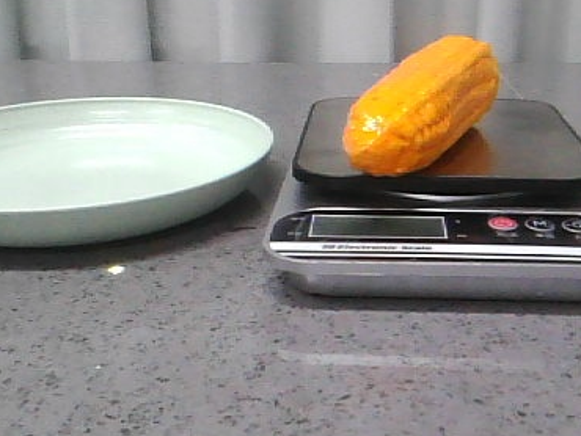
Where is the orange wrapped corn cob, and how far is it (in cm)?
(423, 101), 31.0 cm
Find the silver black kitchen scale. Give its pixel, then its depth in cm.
(448, 187), 32.3 cm
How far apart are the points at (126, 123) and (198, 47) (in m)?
0.351
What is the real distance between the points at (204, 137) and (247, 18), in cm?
32.5
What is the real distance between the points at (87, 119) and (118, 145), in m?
0.028
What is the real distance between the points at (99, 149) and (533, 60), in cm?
50.7
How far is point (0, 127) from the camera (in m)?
0.459
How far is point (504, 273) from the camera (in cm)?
27.5
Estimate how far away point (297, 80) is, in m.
0.846
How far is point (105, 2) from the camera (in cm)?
74.4
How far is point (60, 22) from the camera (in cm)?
80.7
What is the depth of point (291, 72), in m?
0.839
